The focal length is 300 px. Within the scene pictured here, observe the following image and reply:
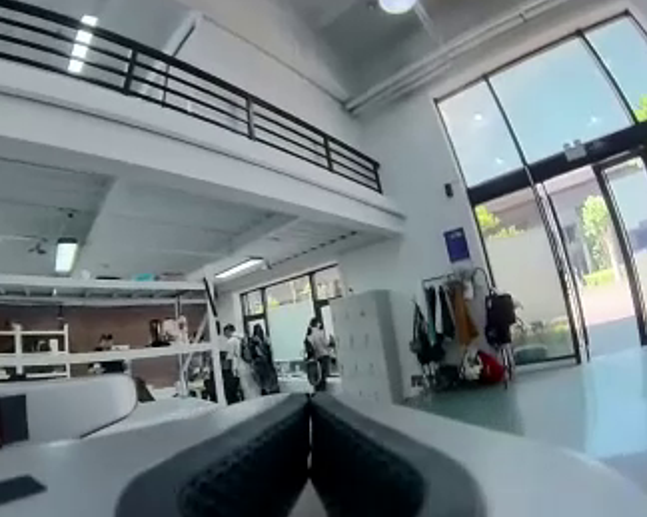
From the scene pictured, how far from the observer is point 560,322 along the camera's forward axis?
3.41 m

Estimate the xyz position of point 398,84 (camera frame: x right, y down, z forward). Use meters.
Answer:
(1.244, -2.812, 4.380)

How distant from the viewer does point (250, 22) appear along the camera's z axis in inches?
130.85

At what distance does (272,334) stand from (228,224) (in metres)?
3.59

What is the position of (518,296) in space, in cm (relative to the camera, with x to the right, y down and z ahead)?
(268.9, 54.3, 376.6)

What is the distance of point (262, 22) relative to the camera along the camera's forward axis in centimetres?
348.5

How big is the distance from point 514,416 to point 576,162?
3295 mm

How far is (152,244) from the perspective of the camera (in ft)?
12.51

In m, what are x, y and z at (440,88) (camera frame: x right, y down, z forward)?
(1.914, -2.718, 4.273)

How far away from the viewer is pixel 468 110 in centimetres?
422.7

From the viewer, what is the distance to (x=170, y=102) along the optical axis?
2.37m

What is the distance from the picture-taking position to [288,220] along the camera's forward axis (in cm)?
352.7

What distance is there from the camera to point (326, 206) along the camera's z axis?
3243 mm

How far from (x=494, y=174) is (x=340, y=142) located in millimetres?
2312

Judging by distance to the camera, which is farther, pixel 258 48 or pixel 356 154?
pixel 356 154

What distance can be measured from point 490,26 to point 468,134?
164.9cm

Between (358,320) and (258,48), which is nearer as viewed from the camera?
(258,48)

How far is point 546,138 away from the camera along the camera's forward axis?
3506mm

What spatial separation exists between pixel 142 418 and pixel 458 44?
218.49 inches

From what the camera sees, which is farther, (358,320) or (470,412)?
(358,320)

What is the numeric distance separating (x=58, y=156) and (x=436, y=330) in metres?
4.18
